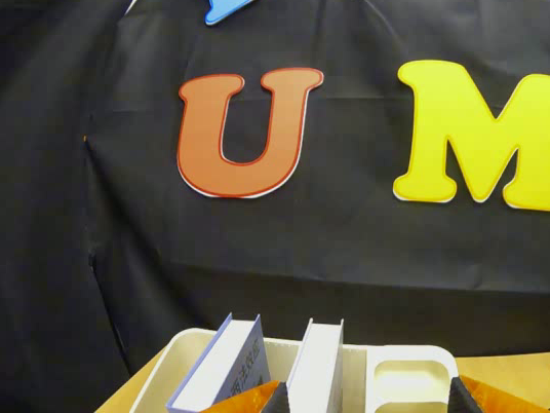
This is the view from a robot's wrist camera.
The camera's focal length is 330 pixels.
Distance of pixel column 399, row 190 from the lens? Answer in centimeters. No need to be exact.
54cm

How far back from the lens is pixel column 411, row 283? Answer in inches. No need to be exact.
21in

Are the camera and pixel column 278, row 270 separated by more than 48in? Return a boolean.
false

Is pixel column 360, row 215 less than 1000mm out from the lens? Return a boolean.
true

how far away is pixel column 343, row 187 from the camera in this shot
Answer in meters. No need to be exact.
0.57m

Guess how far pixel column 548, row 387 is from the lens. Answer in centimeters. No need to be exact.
34cm

